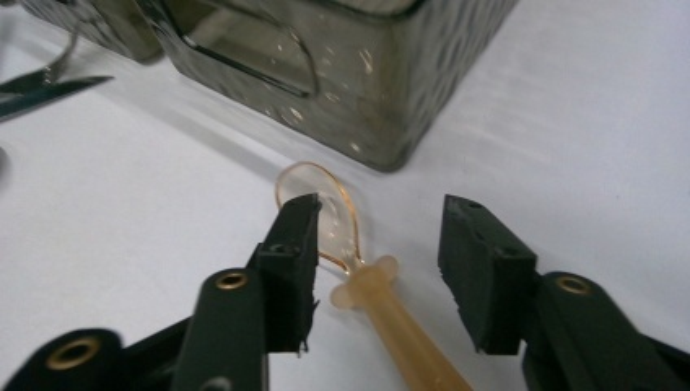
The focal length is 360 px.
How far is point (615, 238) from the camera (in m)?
0.13
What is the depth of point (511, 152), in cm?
15.5
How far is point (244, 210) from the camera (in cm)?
15.6
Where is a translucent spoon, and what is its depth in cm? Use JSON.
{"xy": [365, 292], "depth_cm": 12.9}
